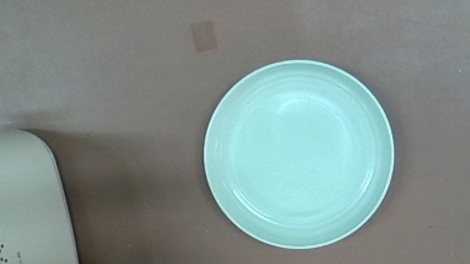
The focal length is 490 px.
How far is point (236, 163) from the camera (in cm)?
52.6
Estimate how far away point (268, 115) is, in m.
0.517
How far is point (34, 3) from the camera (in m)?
0.517
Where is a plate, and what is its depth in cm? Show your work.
Pixel: (298, 137)
Opposite edges: (204, 154), (393, 154)
Apparent size = 393 − 204 = 189 px
Real size ≈ 19.9 cm
Depth = focal length × real size / apparent size = 490 × 19.9 / 189 = 51.6 cm
